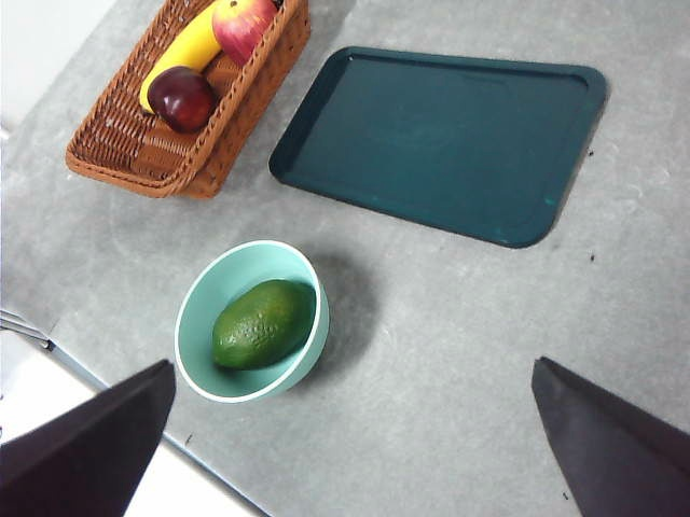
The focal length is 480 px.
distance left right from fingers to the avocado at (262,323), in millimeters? Left 66 mm
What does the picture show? A gripper is above a grey surface with a wicker basket of fruit, a dark teal tray, and a light green bowl holding a green avocado-like fruit.
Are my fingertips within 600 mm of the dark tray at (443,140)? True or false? True
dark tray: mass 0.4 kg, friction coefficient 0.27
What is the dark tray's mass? 0.4 kg
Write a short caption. A fruit basket, a dark tray and a pale green bowl on a grey surface.
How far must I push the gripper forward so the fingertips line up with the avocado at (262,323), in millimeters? 205 mm
